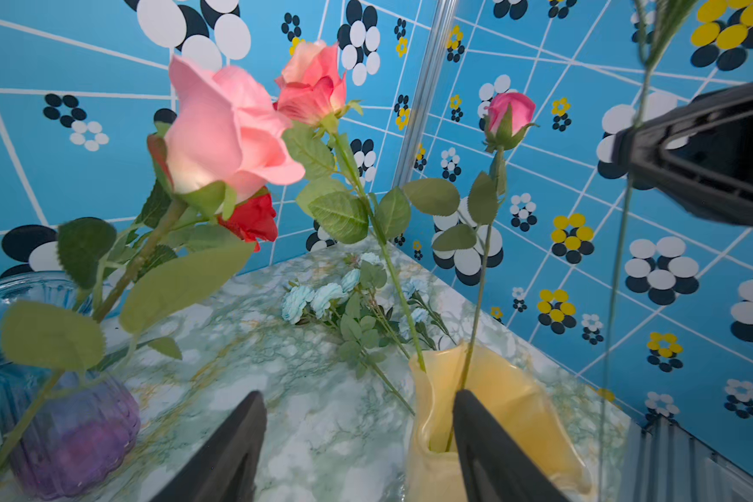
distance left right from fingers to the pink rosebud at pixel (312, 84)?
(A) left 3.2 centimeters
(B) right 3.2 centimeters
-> (A)
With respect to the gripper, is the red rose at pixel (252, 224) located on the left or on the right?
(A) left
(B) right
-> (A)
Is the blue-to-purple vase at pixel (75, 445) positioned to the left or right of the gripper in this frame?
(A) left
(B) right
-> (A)
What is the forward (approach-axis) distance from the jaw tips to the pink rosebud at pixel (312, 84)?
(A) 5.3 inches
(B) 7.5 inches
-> (B)
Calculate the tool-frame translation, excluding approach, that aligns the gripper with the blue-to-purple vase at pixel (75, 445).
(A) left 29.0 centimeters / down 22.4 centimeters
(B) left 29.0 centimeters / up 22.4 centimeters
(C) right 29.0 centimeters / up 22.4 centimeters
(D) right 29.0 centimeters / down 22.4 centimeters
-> (A)
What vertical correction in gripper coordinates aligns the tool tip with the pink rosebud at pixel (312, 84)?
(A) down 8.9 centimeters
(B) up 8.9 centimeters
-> (B)
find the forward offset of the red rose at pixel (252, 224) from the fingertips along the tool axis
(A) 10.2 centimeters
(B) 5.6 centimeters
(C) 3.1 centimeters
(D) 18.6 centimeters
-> (D)
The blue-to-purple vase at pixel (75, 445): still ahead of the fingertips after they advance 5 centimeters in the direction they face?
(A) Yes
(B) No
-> (A)
